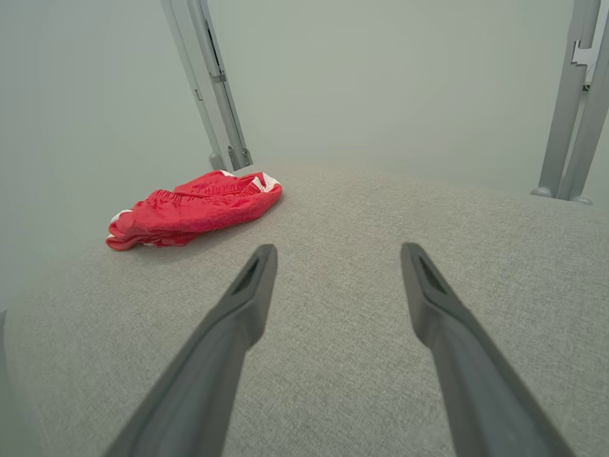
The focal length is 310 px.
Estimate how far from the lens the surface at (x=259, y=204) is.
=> 0.407 m.
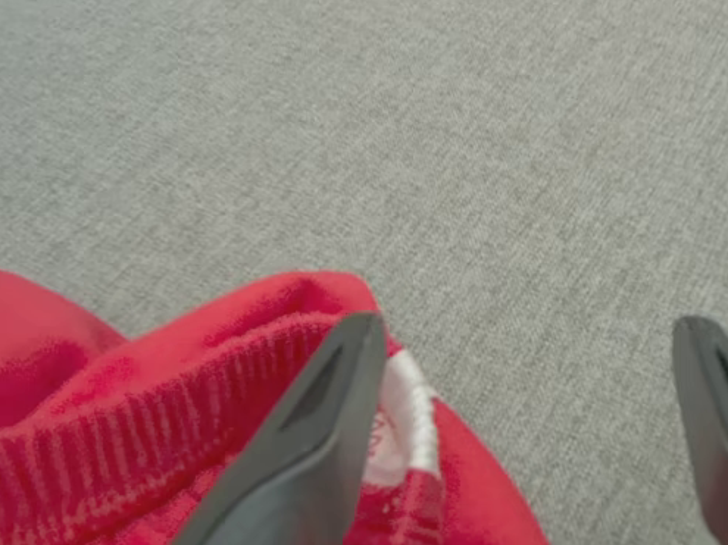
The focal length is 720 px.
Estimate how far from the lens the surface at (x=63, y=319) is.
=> 0.130 m.
